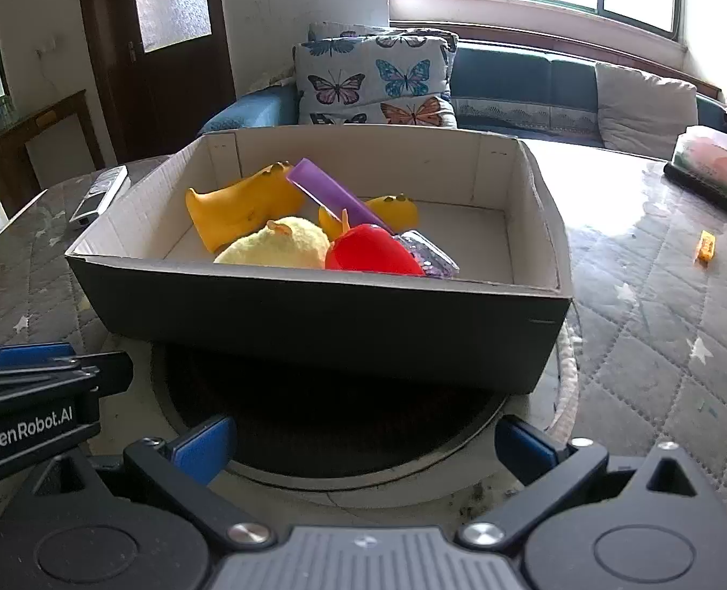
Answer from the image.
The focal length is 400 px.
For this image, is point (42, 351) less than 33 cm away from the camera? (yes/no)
yes
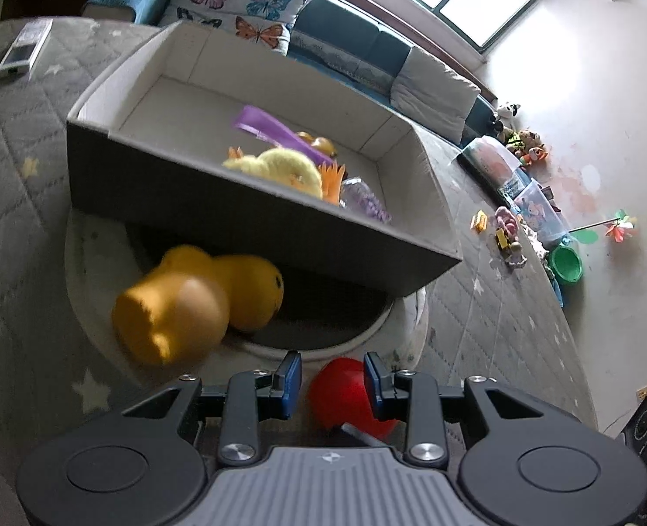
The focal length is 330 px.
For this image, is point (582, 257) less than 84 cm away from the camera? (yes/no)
no
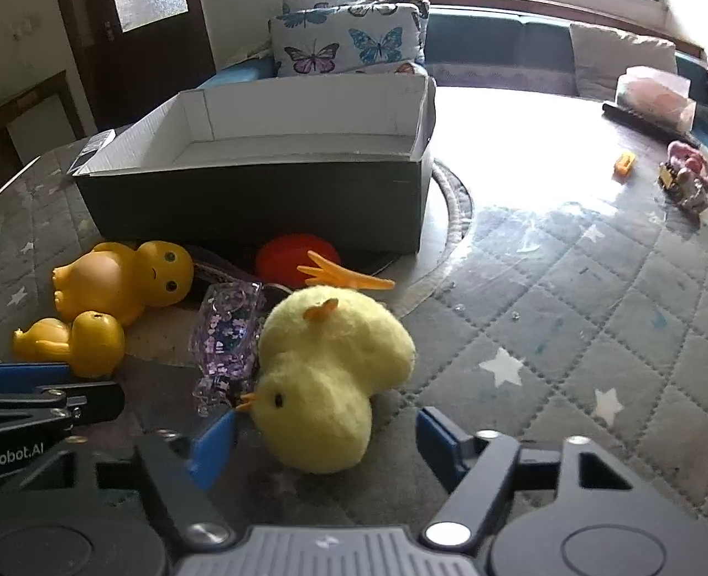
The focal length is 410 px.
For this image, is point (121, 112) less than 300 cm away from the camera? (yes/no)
yes
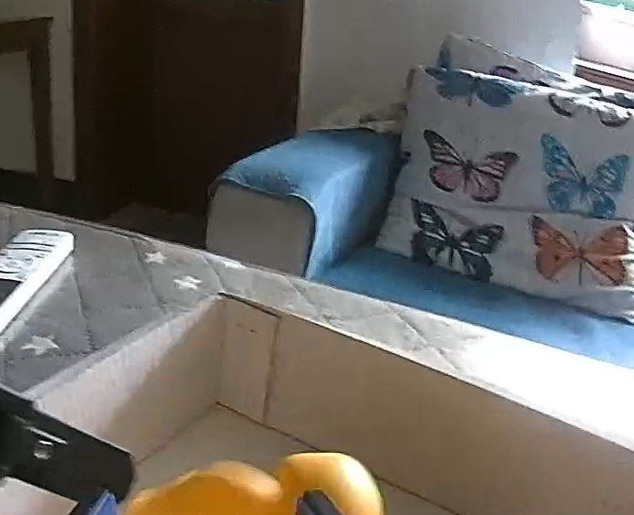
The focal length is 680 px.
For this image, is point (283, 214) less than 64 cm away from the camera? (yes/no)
no
